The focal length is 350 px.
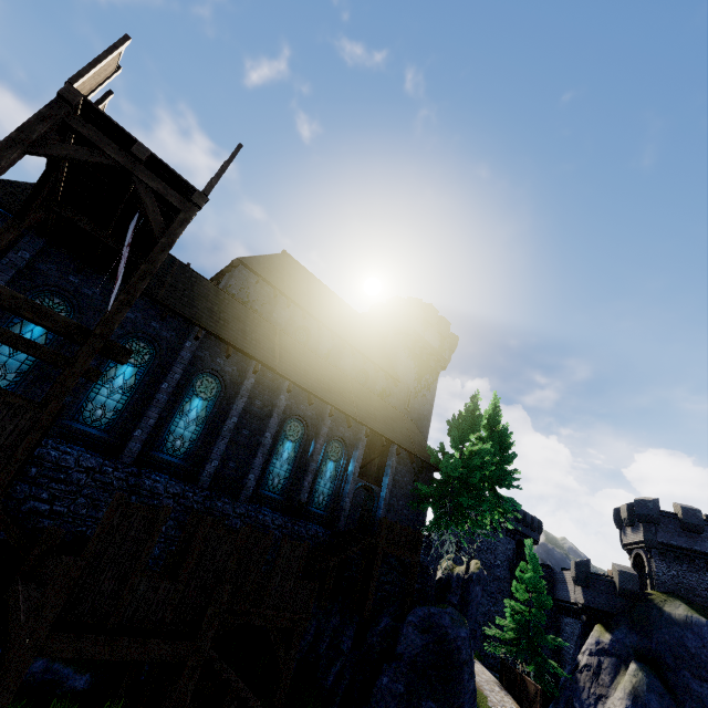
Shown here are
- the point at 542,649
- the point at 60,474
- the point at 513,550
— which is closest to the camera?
the point at 60,474

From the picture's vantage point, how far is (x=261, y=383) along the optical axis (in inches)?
682

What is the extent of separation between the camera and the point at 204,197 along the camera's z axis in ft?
29.6

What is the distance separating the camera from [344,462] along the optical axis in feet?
65.8

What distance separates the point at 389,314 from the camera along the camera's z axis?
33312mm

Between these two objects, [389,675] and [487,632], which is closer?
[389,675]

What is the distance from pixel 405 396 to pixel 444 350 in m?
7.34

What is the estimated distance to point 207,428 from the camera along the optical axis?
1516 cm

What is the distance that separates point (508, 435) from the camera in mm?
27266

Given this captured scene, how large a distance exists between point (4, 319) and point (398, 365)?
2395cm

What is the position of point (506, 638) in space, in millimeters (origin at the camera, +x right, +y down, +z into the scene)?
(12092, 22644, 28141)

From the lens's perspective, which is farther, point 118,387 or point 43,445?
point 118,387

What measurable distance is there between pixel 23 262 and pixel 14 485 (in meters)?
7.00

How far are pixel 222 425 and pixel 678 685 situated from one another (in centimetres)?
3220

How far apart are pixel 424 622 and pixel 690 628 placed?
2168cm

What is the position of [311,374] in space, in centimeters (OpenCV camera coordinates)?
(-239, 115, 1988)

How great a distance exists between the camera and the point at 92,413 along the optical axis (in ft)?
41.2

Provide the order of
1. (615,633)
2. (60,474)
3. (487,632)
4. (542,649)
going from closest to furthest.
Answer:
(60,474) → (615,633) → (487,632) → (542,649)

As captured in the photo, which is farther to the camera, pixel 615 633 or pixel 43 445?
pixel 615 633

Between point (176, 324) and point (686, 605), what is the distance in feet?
125

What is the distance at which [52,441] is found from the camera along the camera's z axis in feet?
37.9

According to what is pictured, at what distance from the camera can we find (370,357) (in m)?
26.7

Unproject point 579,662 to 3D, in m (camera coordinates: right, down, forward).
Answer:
(16.78, 22.97, 26.39)
